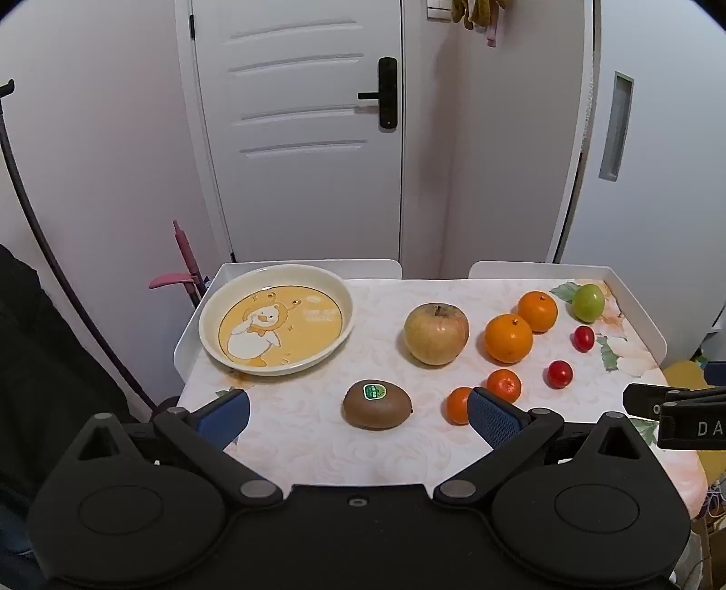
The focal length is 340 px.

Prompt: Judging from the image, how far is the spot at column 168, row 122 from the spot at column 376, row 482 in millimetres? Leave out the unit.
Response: 1244

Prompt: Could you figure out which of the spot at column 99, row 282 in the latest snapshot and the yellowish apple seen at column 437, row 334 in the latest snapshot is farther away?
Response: spot at column 99, row 282 in the latest snapshot

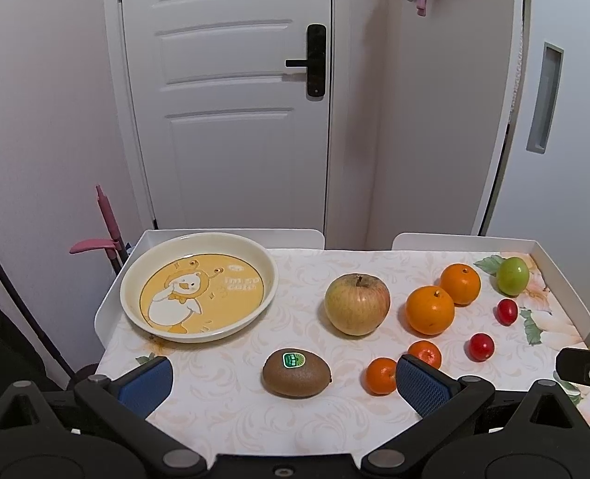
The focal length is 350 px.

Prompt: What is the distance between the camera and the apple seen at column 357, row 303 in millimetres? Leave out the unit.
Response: 350

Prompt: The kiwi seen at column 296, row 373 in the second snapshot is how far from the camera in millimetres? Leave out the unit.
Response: 301

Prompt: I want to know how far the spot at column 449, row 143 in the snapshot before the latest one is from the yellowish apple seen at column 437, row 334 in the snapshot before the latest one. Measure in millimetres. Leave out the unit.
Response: 1063

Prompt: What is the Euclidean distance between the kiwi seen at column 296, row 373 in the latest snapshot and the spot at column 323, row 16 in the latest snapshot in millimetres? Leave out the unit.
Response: 1170

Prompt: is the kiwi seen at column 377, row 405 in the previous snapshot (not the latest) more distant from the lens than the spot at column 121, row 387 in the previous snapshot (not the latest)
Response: No.

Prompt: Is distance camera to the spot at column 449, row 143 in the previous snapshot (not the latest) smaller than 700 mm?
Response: No.

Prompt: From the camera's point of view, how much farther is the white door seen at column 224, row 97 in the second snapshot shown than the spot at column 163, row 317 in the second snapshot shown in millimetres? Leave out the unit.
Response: 810

